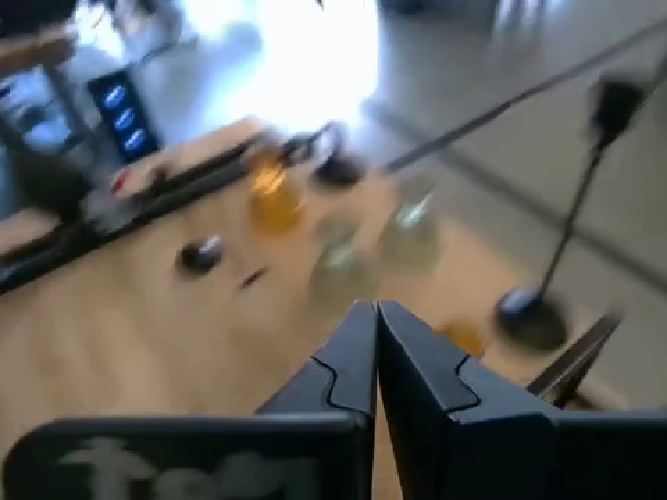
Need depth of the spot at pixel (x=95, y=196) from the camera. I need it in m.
0.78m

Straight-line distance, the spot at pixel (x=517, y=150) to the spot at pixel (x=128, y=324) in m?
1.98m

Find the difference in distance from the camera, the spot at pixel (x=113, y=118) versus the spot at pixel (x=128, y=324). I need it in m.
1.49m

